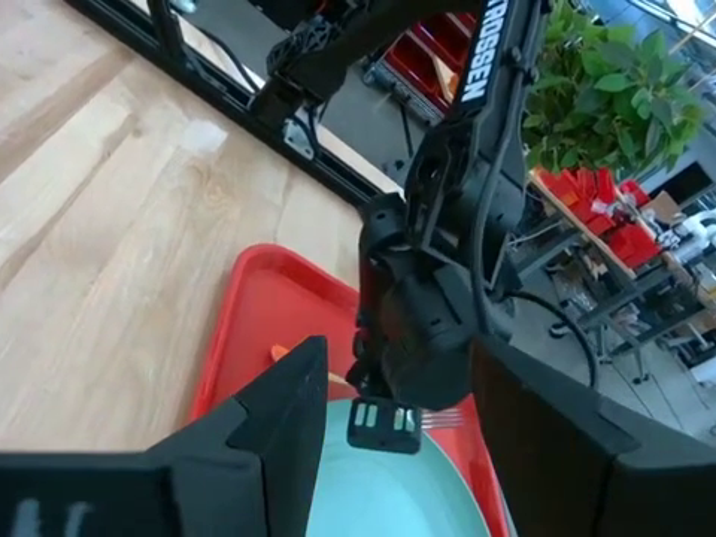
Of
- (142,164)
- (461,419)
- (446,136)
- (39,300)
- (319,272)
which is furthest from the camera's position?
(461,419)

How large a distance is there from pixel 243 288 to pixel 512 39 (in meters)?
0.306

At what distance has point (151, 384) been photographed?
1.115 ft

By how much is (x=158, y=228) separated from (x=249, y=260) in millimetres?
87

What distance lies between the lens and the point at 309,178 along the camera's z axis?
691mm

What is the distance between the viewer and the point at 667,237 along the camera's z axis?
10.723ft

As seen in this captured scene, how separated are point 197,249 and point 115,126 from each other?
0.520ft

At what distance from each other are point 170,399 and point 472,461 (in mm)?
350

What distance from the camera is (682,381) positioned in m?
4.850

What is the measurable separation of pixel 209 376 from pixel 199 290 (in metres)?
0.099

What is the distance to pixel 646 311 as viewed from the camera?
367.7 cm

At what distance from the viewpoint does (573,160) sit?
0.563m

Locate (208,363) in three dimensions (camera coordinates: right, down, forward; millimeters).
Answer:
(-114, 72, 361)

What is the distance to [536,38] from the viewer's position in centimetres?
33.2

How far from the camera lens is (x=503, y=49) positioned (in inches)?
12.28

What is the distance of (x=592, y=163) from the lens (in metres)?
0.549

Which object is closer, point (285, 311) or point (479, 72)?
point (479, 72)

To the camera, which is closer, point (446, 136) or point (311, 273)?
point (446, 136)

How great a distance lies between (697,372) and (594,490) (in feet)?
19.815

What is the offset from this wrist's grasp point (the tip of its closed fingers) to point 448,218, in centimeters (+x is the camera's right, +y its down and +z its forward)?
(4.5, -4.9, 17.9)

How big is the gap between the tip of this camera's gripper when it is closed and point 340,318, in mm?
431

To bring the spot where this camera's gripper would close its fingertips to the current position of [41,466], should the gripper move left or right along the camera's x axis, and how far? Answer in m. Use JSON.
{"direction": "left", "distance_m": 0.032}

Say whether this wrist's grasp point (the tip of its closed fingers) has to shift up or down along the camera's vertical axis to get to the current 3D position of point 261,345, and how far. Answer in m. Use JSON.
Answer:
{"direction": "down", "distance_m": 0.050}

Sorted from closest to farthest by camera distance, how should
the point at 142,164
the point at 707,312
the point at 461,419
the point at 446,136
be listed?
the point at 446,136, the point at 142,164, the point at 461,419, the point at 707,312

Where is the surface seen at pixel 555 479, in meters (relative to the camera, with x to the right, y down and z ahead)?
(0.029, 0.031, 0.069)

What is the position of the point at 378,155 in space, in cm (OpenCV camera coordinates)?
(14.4, -81.3, 347.7)

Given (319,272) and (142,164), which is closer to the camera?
(142,164)
